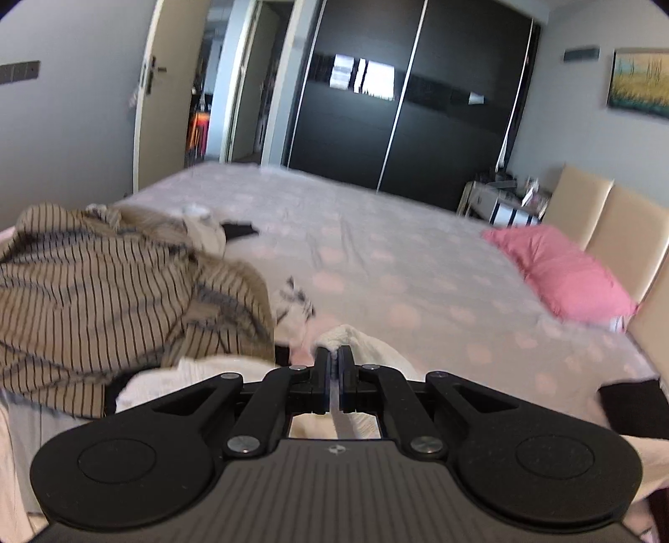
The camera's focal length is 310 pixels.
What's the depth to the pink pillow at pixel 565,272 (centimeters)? I'd estimate 88.3 cm.
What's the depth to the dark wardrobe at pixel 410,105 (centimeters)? I'd estimate 205.5 cm.
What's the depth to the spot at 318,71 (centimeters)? I'd estimate 198.3 cm.
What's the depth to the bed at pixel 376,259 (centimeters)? I'd estimate 86.0 cm.
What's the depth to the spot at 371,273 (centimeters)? I'd estimate 78.0 cm.
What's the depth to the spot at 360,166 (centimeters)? I'd estimate 233.3 cm.
